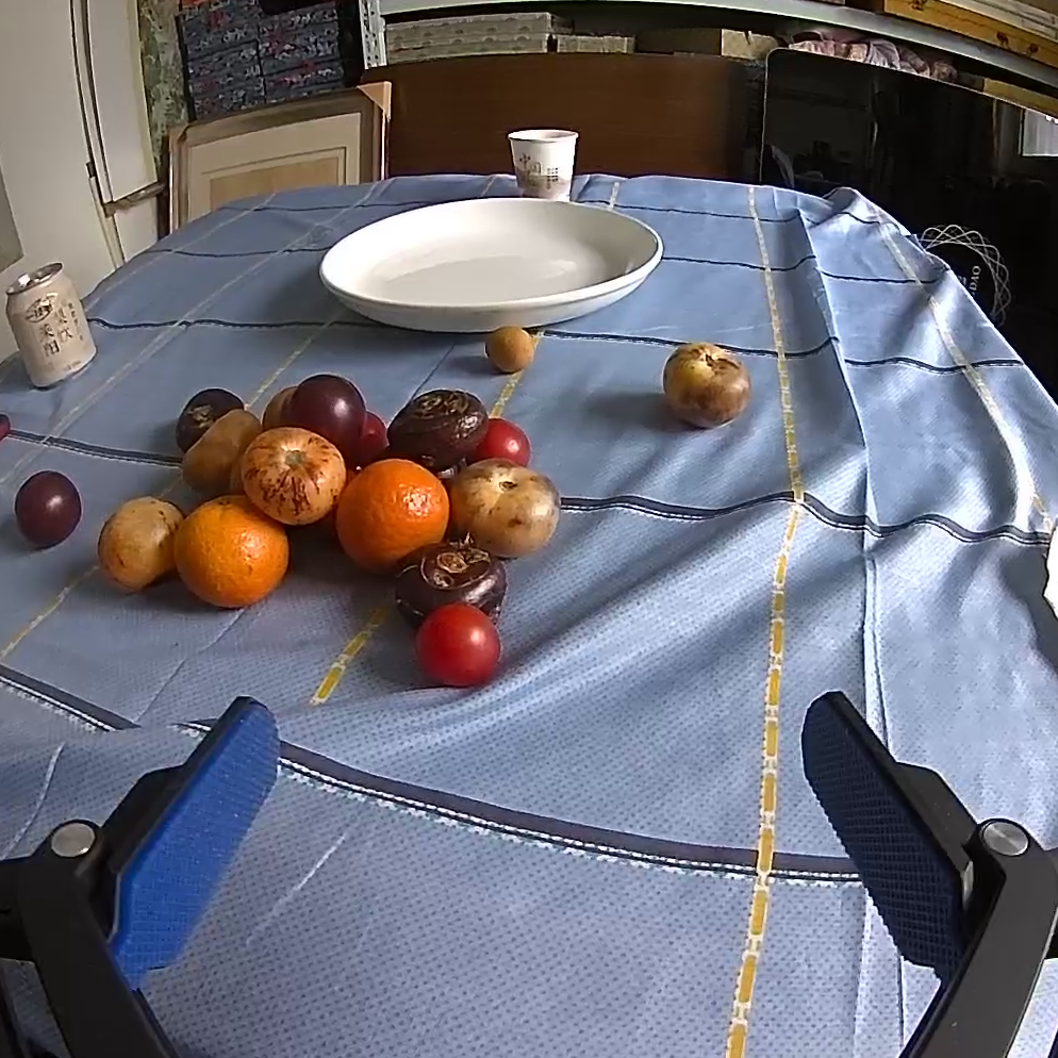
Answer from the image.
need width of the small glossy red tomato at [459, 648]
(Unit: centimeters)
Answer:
It measures about 2.7 cm.
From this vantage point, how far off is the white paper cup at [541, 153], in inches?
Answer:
23.6 in or so.
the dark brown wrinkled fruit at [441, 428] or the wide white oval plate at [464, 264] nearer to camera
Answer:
The dark brown wrinkled fruit is nearer the lens.
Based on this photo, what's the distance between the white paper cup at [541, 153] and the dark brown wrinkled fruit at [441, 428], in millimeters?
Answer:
It's about 474 mm.
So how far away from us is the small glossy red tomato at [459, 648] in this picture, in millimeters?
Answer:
Looks like 205 mm.
